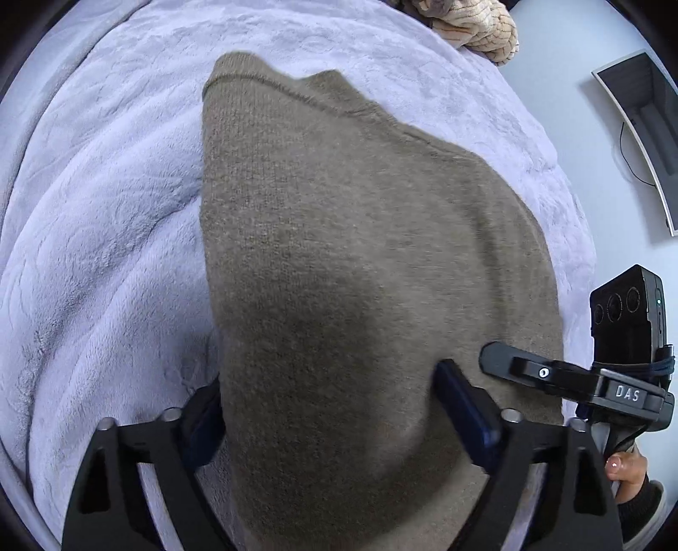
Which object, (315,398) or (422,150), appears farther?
(422,150)

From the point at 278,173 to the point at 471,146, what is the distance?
17.4cm

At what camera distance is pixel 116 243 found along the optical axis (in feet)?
0.269

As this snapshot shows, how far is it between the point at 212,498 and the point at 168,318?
0.284 ft

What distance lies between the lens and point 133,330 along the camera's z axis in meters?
0.083

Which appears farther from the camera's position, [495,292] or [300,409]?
[495,292]

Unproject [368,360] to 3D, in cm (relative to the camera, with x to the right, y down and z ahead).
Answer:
(1.0, 2.6, 9.5)

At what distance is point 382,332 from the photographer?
0.100 m

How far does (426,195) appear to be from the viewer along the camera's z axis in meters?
0.146

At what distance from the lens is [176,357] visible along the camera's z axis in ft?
0.299

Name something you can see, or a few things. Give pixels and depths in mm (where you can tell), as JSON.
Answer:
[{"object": "lavender blanket", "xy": [106, 212]}, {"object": "knit garment", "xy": [360, 263], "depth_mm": 102}]

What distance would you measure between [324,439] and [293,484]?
0.070ft

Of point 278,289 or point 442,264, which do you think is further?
point 442,264

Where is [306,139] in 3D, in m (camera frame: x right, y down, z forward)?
(-0.017, -0.074, 0.114)

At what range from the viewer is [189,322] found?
9.7cm

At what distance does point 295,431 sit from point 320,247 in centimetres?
6.6

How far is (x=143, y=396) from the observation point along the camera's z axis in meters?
0.080

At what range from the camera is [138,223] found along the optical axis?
89 mm
